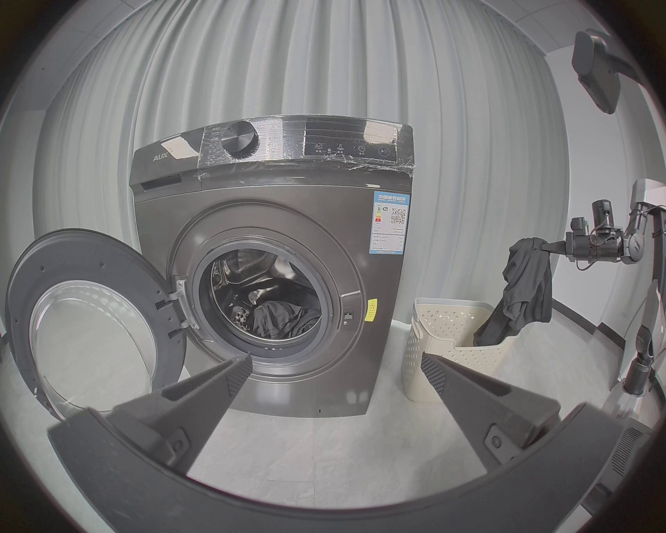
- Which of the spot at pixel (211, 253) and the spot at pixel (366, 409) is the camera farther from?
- the spot at pixel (366, 409)
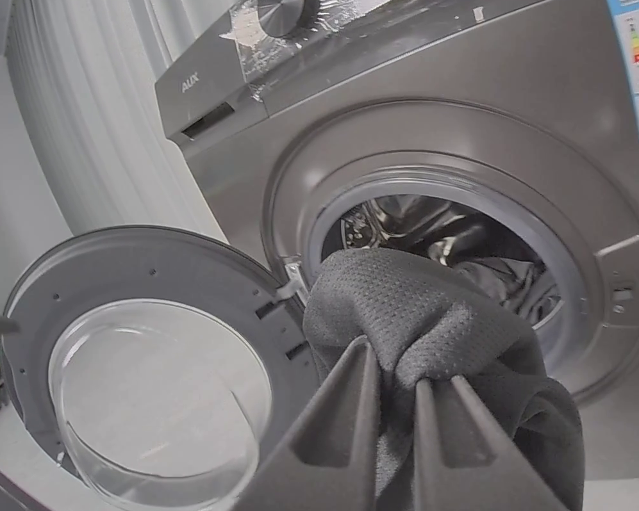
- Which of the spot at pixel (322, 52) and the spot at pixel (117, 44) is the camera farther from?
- the spot at pixel (117, 44)
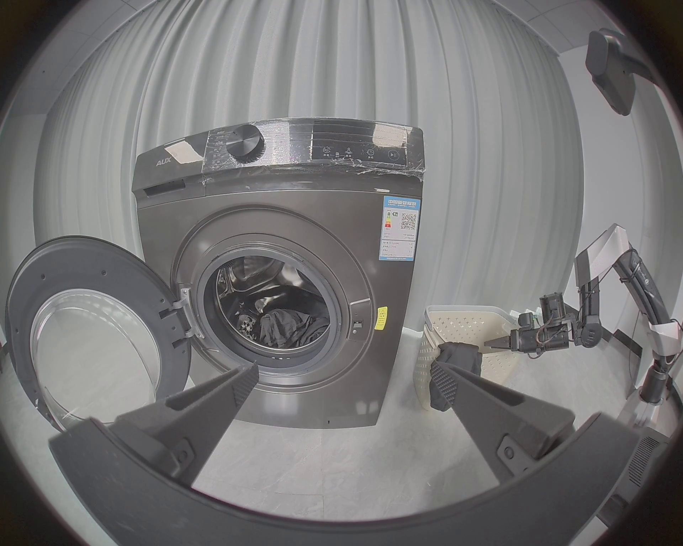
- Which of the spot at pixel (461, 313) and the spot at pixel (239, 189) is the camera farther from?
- the spot at pixel (461, 313)
